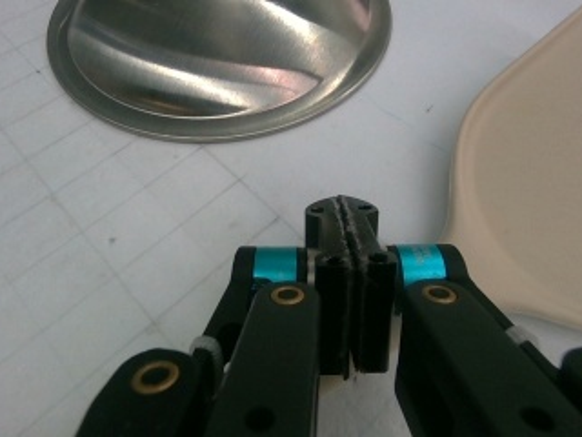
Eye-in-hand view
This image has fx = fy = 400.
The direct distance between the surface at (255, 186) and the surface at (446, 55) works out to 99 millimeters.
The surface at (93, 244) lies at roughly 121 millimeters from the camera.
Along the camera's viewing axis, the surface at (446, 55) is 161 millimeters out.
